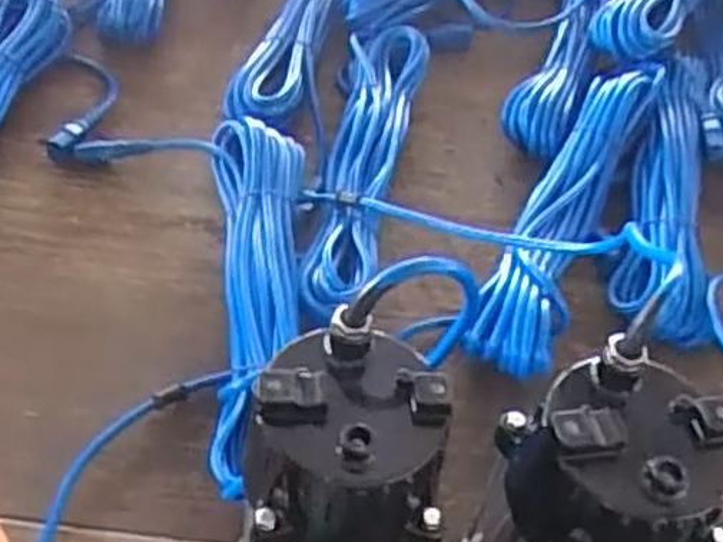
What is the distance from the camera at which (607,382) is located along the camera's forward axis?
0.437 metres

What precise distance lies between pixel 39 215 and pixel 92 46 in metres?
0.221

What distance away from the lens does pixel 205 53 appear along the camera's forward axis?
2.869 feet

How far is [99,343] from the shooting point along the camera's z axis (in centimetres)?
70.9

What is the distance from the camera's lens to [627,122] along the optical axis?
84.5cm

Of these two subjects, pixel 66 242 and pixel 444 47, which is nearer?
pixel 66 242

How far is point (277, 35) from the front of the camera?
89.4cm

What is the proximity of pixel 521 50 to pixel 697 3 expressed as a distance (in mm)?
170

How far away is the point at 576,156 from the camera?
2.654ft

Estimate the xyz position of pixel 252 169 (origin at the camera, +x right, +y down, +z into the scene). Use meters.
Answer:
(-0.090, -0.084, 0.790)

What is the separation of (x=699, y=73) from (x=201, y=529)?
2.028 feet

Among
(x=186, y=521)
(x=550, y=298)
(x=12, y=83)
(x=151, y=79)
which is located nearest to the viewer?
(x=186, y=521)

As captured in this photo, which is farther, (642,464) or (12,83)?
(12,83)

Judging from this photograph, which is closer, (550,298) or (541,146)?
(550,298)

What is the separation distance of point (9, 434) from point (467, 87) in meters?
0.532

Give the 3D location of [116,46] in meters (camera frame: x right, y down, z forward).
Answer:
(-0.236, -0.216, 0.910)

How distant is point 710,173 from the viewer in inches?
33.55

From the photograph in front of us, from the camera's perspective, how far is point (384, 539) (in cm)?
43.7

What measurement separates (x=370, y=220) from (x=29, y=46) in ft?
1.137

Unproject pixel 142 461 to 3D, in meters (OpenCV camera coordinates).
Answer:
(-0.149, 0.129, 0.647)

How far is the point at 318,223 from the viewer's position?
759 mm

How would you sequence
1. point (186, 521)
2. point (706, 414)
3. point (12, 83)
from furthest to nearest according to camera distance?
point (12, 83)
point (186, 521)
point (706, 414)

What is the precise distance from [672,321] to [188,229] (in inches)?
15.31
